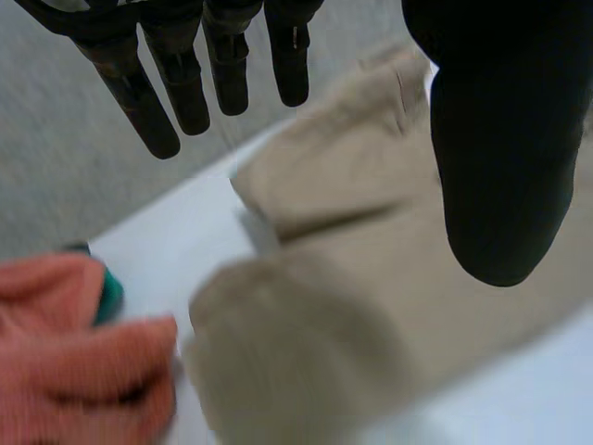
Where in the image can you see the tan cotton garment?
[372,278]

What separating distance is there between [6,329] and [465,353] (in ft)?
1.108

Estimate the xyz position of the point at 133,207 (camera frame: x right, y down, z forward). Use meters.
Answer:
(-0.273, -0.031, 0.605)

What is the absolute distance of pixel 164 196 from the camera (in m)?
0.615

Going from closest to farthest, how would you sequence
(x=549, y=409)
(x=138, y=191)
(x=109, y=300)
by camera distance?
(x=549, y=409) → (x=109, y=300) → (x=138, y=191)

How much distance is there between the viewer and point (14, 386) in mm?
178

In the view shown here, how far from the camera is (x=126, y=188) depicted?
1.938ft

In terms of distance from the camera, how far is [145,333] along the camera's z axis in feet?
0.761

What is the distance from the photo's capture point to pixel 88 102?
52.6 cm

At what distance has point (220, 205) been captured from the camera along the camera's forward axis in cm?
50.1

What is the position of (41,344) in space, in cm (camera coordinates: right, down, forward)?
(-14.3, 6.6, 20.1)

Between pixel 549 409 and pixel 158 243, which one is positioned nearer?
pixel 549 409

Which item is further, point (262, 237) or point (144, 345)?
point (262, 237)

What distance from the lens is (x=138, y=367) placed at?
0.229 m

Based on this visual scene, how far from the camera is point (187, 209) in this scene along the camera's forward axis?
0.535 metres

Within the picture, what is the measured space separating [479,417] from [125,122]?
579 millimetres

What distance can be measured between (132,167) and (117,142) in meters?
0.045

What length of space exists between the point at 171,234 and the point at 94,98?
0.239m
